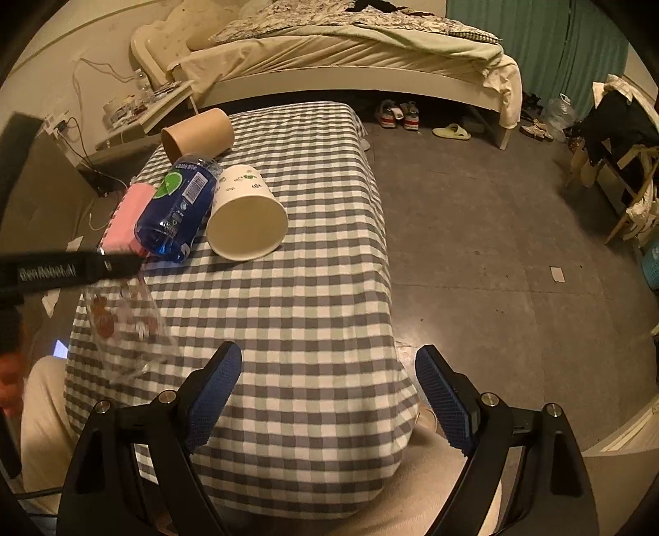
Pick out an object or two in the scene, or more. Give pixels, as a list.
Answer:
- bed (351, 53)

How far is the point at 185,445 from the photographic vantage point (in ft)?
0.182

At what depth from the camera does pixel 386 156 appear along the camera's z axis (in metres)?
1.110

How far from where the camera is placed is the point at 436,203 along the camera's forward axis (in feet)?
3.105

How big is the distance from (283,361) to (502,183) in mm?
1339

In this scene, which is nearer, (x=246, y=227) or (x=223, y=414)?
(x=223, y=414)

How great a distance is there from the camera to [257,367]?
18.5 centimetres

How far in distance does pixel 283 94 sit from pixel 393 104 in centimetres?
68.4

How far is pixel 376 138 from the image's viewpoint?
1.189 m

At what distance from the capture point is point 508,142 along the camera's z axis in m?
1.212

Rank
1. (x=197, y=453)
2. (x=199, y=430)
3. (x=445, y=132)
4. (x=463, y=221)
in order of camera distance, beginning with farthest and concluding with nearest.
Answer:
(x=445, y=132) > (x=463, y=221) > (x=197, y=453) > (x=199, y=430)

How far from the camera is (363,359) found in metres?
0.183

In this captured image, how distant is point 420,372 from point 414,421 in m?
0.116

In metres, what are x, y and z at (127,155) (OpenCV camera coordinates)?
(-0.696, -0.417, 0.588)

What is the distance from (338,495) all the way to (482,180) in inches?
51.62

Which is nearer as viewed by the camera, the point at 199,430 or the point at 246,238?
the point at 199,430

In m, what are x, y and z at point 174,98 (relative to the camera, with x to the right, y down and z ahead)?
(-0.743, -0.855, 0.818)

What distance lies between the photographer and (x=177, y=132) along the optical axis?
24.5cm
